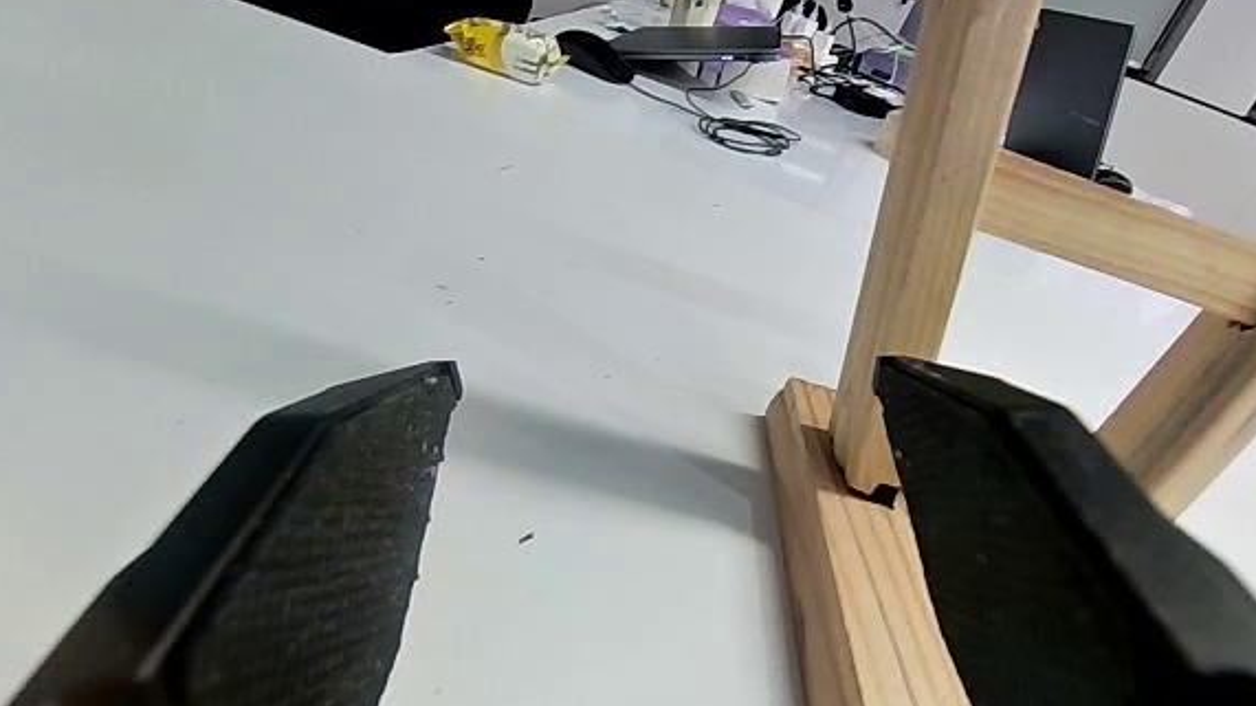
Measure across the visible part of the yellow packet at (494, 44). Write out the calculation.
True size ≈ 10.3 cm
Edge pixels: (447, 29), (559, 66)
Size in pixels = √((559 − 447)² + (66 − 29)²) = 118 px
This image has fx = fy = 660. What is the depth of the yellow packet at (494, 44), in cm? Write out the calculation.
Distance from the camera = focal length × true size ÷ size in pixels = 660 × 10.3 ÷ 118 = 57.6 cm
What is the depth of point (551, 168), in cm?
45.9
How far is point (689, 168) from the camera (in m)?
0.56
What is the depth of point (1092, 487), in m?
0.06
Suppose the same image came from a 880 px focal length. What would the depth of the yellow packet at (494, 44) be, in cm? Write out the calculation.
Distance from the camera = focal length × true size ÷ size in pixels = 880 × 10.3 ÷ 118 = 76.8 cm
